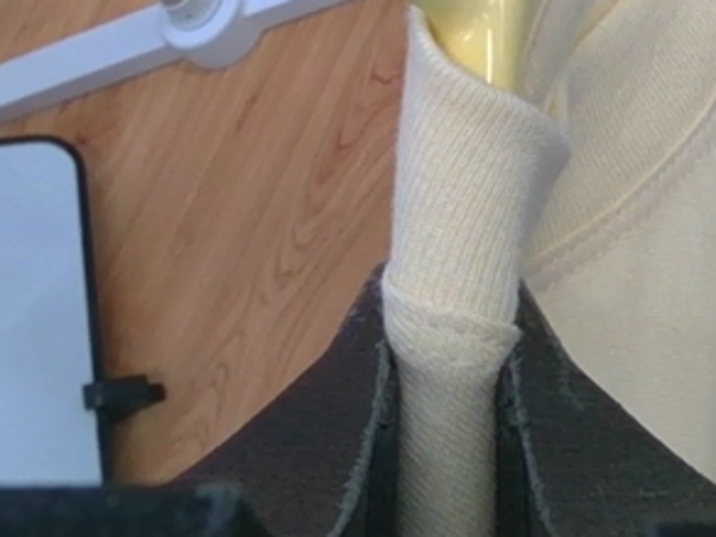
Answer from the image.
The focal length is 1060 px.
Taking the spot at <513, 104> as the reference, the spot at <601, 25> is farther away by 6.6 centimetres.
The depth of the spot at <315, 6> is 57.4 centimetres.
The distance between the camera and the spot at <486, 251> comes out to 10.8 centimetres.
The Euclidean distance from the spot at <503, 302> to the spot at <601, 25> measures 8.3 centimetres.
